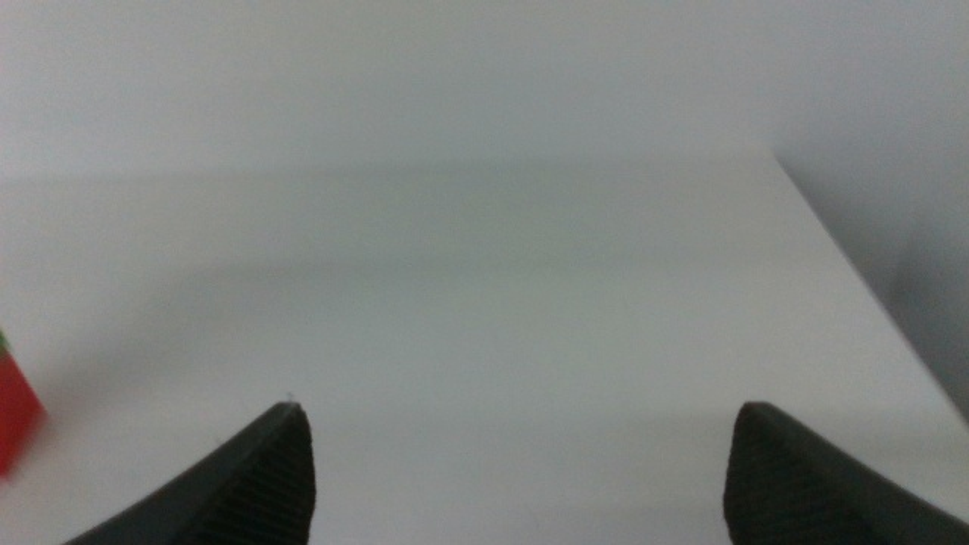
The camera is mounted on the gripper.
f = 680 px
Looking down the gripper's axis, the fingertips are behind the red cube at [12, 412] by 0.203 meters.
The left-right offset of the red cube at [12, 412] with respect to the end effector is 0.249 meters to the left.
